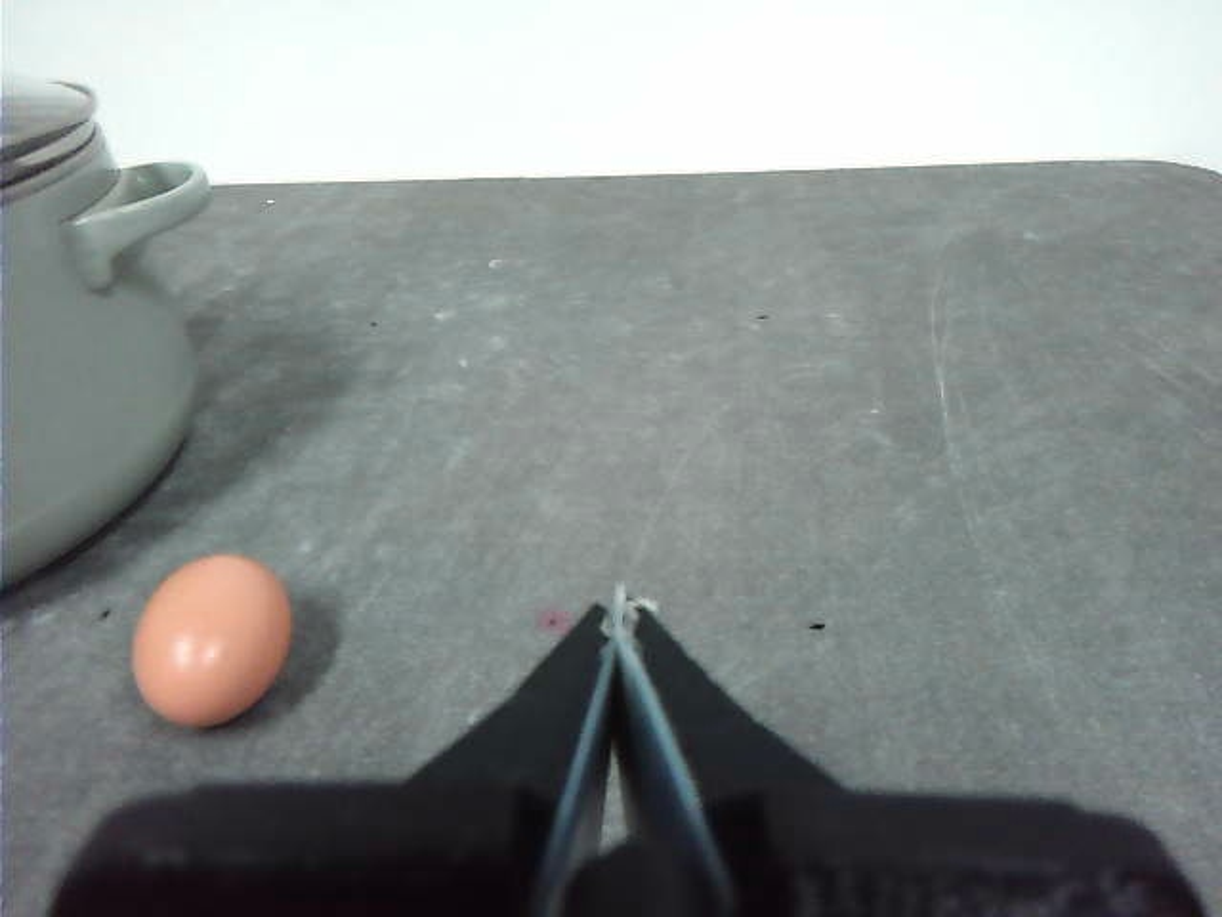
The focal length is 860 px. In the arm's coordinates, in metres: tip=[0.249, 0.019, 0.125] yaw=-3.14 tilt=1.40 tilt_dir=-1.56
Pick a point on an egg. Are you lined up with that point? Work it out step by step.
Egg: pixel (210, 639)
Spot straight below the gripper: below the picture
Offset right in the picture ≈ -0.120 m
Offset up in the picture ≈ 0.084 m
Picture right, in the arm's axes = (cos(yaw), sin(yaw)) = (cos(-3.14), sin(-3.14)) = (-1.000, -0.002)
Picture up, in the arm's axes = (-sin(yaw), cos(yaw)) = (0.002, -1.000)
Move = offset right × picture right + offset up × picture up = -0.120 × (-1.000, -0.002) + 0.084 × (0.002, -1.000) = (0.120, -0.084) m
New position = tip + move = (0.249, 0.019) + (0.120, -0.084) = (0.369, -0.065) m
Length of the move = √(0.120² + (-0.084)²) = 0.146 m
Lined up (within 0.02 m)? 0.146 ≥ 0.02, so no
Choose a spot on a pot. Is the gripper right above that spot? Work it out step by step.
Pot: pixel (77, 363)
Spot straight below the gripper: below the picture
Offset right in the picture ≈ -0.189 m
Offset up in the picture ≈ 0.171 m
Picture right, in the arm's axes = (cos(yaw), sin(yaw)) = (cos(-3.14), sin(-3.14)) = (-1.000, -0.002)
Picture up, in the arm's axes = (-sin(yaw), cos(yaw)) = (0.002, -1.000)
Move = offset right × picture right + offset up × picture up = -0.189 × (-1.000, -0.002) + 0.171 × (0.002, -1.000) = (0.189, -0.171) m
New position = tip + move = (0.249, 0.019) + (0.189, -0.171) = (0.438, -0.152) m
Length of the move = √(0.189² + (-0.171)²) = 0.255 m
Lined up (within 0.02 m)? 0.255 ≥ 0.02, so no
